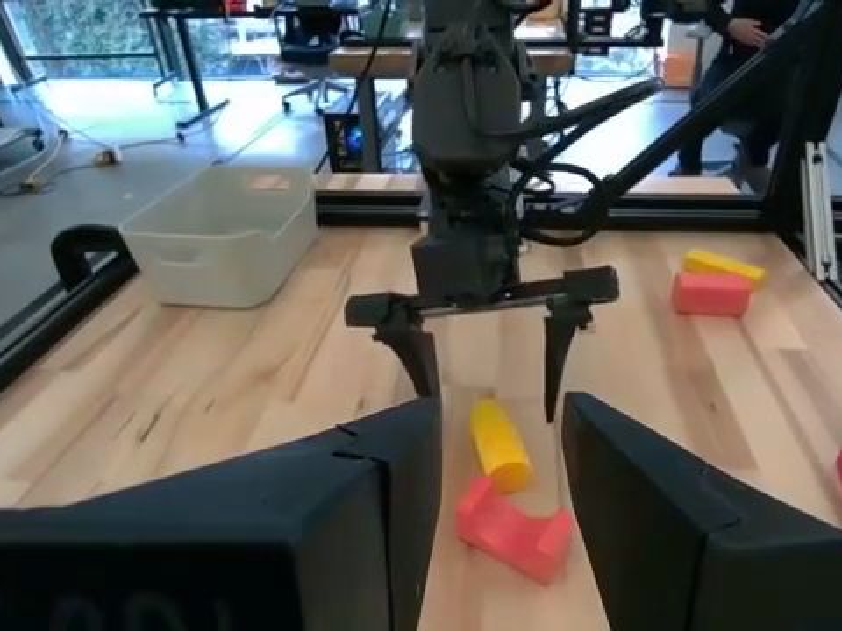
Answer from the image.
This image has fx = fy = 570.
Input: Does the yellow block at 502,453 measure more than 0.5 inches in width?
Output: yes
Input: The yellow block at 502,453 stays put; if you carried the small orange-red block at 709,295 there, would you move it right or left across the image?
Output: left
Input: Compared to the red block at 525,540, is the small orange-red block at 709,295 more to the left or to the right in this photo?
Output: right
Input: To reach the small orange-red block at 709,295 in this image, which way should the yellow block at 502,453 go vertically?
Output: up
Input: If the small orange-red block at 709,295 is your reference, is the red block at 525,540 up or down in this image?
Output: down
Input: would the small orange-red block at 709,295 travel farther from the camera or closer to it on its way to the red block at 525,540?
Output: closer
